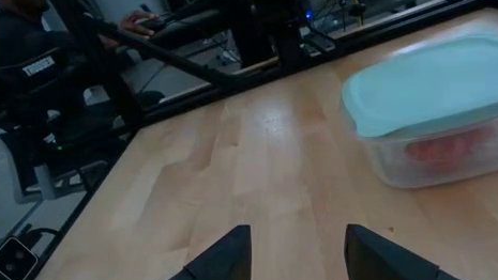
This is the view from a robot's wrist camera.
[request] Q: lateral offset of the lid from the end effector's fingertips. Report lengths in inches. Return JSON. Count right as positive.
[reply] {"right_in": 6.1}
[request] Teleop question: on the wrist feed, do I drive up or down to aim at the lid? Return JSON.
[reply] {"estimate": "up"}
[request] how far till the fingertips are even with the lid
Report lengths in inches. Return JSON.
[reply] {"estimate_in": 7.5}
